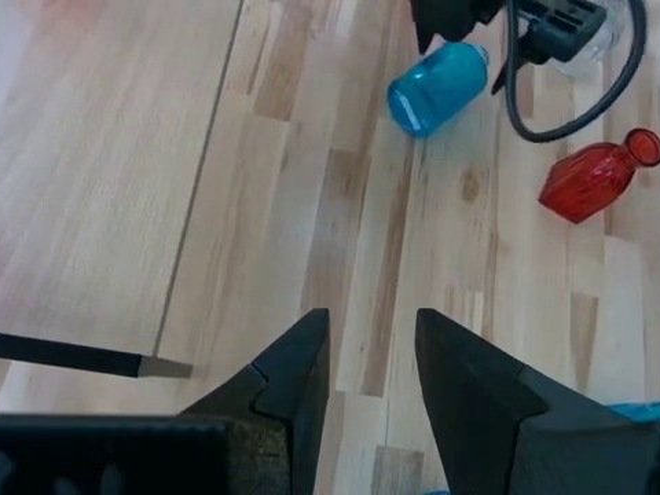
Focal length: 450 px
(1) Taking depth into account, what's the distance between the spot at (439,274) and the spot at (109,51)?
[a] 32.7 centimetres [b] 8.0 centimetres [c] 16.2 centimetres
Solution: a
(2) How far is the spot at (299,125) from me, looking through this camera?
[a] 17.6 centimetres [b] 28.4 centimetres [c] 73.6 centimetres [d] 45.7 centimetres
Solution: d
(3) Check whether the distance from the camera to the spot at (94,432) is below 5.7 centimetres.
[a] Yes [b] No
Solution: a
